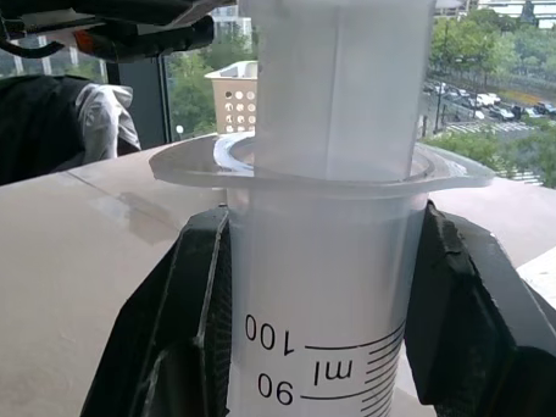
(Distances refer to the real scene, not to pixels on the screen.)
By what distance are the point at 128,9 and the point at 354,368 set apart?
10.2 centimetres

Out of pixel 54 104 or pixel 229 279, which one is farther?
pixel 54 104

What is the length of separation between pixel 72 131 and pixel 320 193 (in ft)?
3.44

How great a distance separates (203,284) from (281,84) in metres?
0.03

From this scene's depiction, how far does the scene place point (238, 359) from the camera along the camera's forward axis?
3.46 inches

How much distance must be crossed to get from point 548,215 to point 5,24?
1.494 feet

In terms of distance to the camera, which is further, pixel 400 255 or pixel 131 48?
pixel 131 48

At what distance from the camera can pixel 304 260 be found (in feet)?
0.25

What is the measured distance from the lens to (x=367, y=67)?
7.0cm

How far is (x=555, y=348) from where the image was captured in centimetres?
6.0

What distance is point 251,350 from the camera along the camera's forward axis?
0.282 ft

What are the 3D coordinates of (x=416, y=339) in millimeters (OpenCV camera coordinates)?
(24, 23, 85)

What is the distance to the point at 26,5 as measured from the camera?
115mm

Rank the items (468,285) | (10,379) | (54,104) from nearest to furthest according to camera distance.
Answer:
1. (468,285)
2. (10,379)
3. (54,104)

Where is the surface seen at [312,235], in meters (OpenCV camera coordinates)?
(0.005, 0.004, 0.076)

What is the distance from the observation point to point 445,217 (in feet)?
0.27

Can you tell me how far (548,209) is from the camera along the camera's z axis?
455 mm

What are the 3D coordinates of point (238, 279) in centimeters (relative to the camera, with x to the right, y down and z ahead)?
(-0.7, 1.2, 8.5)

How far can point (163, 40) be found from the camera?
141mm

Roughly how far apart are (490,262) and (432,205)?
0.056ft

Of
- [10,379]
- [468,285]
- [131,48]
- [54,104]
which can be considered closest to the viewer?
[468,285]

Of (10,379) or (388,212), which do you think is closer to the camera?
(388,212)
